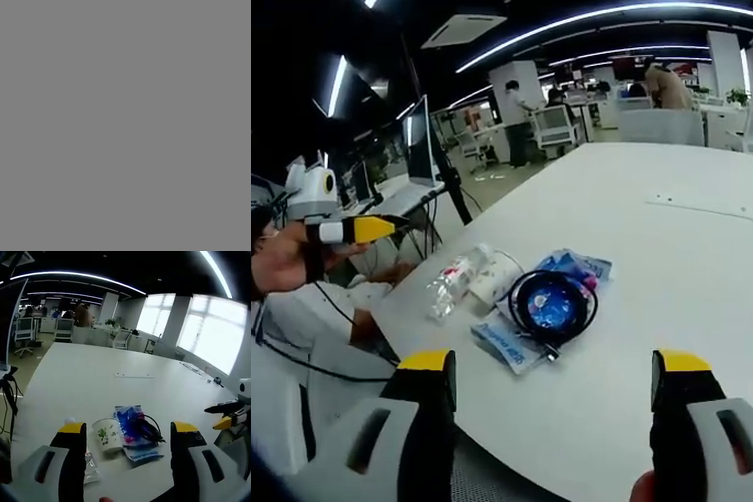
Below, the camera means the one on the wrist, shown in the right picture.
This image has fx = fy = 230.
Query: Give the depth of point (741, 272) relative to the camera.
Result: 21.6 centimetres.
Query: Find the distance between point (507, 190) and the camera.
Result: 300.2 centimetres.
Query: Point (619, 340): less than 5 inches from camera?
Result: No.
